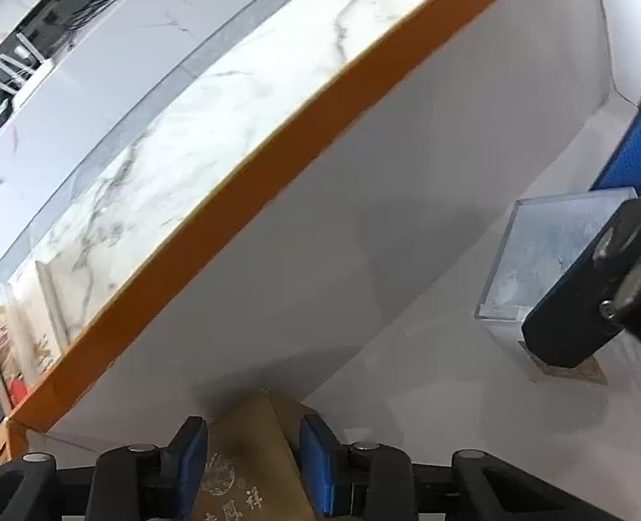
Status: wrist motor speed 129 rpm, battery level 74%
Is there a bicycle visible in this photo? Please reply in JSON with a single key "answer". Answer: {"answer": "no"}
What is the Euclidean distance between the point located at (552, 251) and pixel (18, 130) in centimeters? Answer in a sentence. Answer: I'd say 164.6 centimetres.
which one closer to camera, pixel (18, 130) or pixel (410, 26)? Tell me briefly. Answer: Pixel (410, 26), it seems.
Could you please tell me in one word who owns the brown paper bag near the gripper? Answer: Unknown
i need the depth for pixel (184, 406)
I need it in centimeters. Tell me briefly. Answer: Close to 17.6 centimetres.
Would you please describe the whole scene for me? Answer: Two dark gripper fingers with blue inner pads reach in from the bottom, on either side of a brown package with pale printed characters. A white marbled surface with an orange-brown edge runs diagonally across the upper left, next to a plain pale area. On the right are a clear, square-looking object, a black object with rounded metallic-looking parts, and something blue at the edge.
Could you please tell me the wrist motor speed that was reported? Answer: The reported wrist motor speed is 129 rpm.
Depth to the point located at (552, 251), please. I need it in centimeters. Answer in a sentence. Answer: The point located at (552, 251) sits about 12.2 centimetres away.
